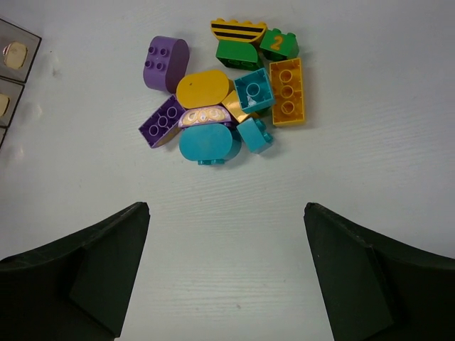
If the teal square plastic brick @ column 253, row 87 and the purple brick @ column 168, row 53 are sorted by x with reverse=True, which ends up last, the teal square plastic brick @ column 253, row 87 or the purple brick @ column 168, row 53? the purple brick
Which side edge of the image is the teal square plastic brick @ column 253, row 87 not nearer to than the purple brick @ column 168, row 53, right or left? left
